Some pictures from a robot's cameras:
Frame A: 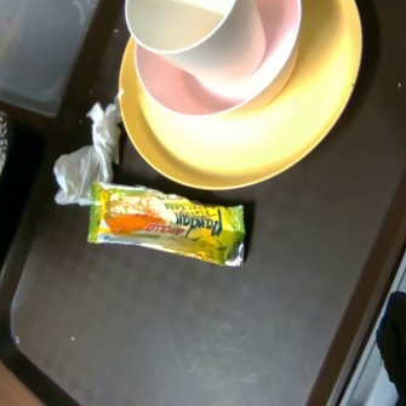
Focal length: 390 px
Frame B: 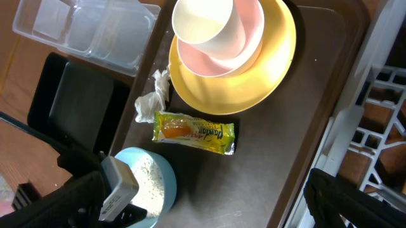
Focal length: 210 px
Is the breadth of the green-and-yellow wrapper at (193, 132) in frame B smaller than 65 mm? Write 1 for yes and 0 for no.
1
